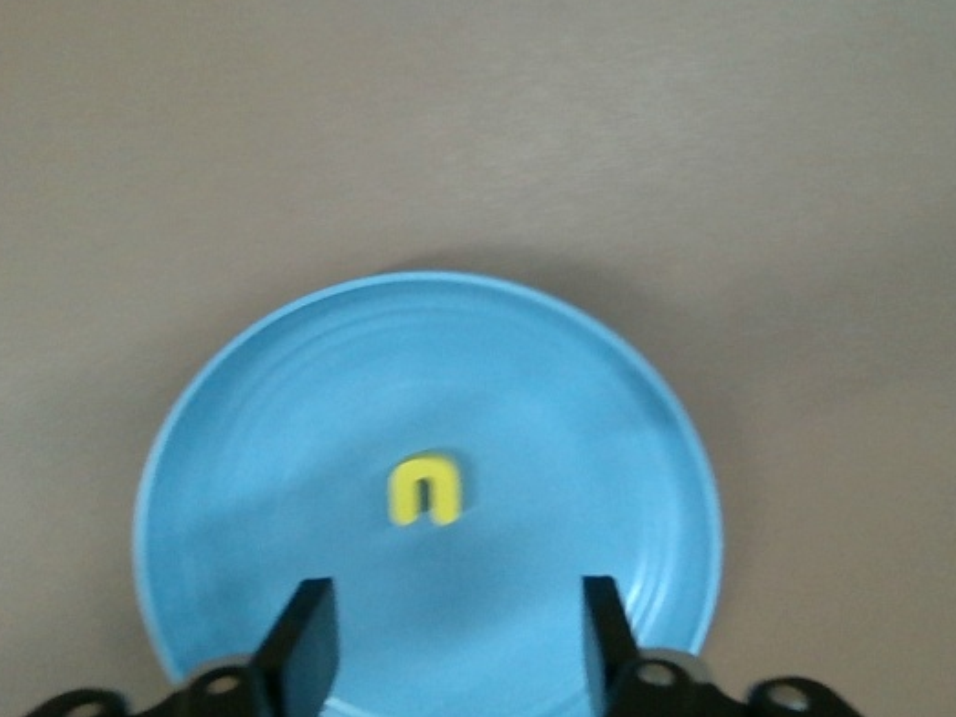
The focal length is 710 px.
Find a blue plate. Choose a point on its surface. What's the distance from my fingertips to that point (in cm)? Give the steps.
Where the fingertips would meet: at (458, 606), depth ≈ 16.4 cm
Blue plate: at (567, 450), depth ≈ 25.5 cm
Forward = object depth - fingertip depth = 25.5 - 16.4 = 9.1 cm
Right of the fingertips ≈ 3.3 cm
Down from the fingertips ≈ -2.3 cm
Total distance = √(forward² + right² + down²) = √(9.1² + 3.3² + (-2.3)²) = 9.9 cm
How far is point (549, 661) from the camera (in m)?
0.266
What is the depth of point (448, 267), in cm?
25.1
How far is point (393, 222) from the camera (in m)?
0.248
